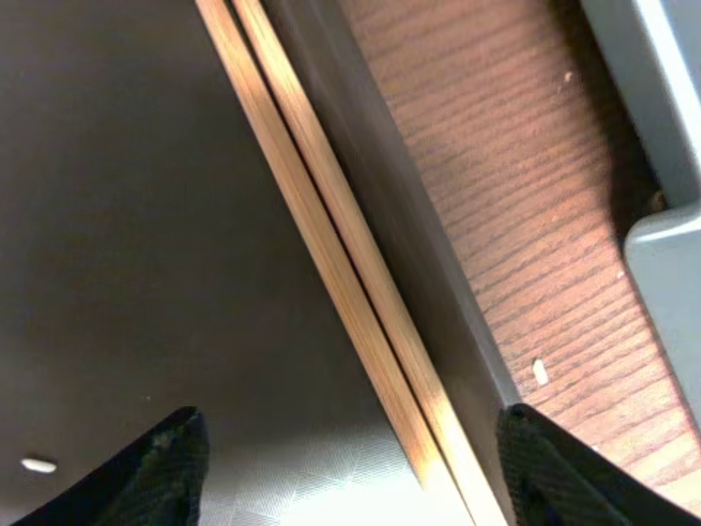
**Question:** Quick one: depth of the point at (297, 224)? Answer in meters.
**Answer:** 0.114 m

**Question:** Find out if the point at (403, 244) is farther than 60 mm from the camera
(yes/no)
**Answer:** yes

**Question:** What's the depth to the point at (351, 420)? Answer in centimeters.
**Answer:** 11.6 cm

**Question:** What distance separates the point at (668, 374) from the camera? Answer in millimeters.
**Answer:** 131 mm

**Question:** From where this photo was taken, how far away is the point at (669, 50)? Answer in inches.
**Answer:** 3.6 in

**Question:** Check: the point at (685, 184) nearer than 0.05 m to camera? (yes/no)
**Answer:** no

